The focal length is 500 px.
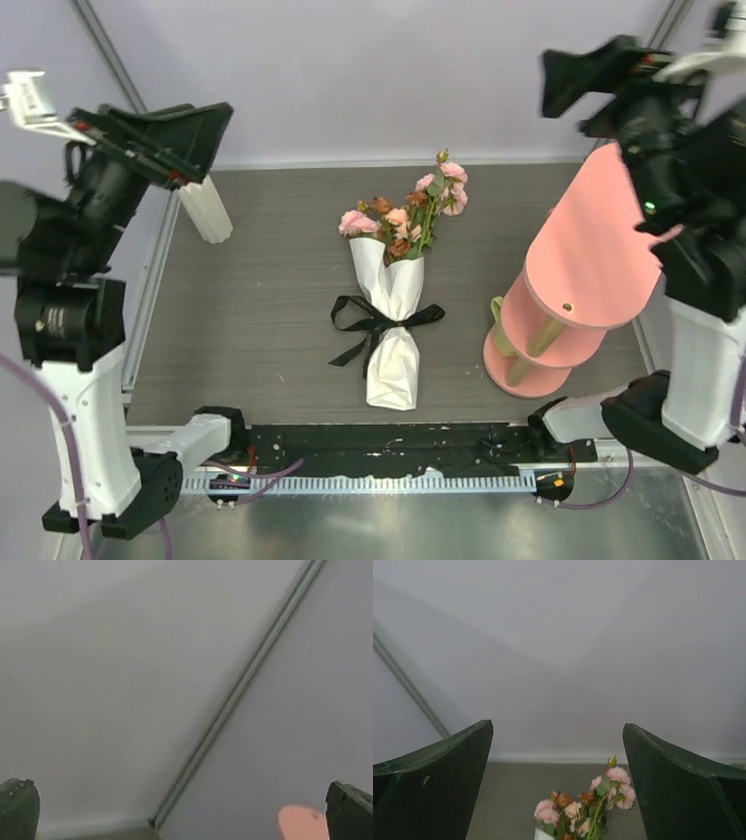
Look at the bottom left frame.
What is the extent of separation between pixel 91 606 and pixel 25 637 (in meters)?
0.11

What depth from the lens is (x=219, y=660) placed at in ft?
3.42

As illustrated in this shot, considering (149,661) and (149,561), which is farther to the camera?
(149,661)

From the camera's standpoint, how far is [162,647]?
36.27 inches

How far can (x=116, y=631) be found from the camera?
83.7 centimetres

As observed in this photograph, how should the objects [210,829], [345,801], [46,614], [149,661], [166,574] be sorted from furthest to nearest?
[210,829] → [149,661] → [166,574] → [46,614] → [345,801]

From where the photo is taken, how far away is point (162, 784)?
1.18m

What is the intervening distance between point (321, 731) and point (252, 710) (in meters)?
0.17

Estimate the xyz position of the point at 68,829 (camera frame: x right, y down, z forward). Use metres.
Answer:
(-0.251, 0.275, 1.050)

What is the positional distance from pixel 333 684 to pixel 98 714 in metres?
0.45

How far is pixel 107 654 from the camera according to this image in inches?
33.57

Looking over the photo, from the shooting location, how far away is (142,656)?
902mm

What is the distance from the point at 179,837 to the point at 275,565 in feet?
2.16

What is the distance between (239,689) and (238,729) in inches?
3.55

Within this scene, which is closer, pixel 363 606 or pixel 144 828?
pixel 363 606

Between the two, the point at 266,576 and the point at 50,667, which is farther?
the point at 266,576

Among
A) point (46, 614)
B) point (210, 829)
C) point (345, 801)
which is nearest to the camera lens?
point (345, 801)

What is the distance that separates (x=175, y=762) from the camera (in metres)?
1.16

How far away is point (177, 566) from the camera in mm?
839

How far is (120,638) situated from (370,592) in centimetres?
47.4

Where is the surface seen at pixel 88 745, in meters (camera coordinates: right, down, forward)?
(-0.186, 0.087, 0.950)

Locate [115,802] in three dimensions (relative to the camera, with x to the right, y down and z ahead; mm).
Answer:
(-158, 228, 1102)

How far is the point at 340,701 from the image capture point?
0.95 metres
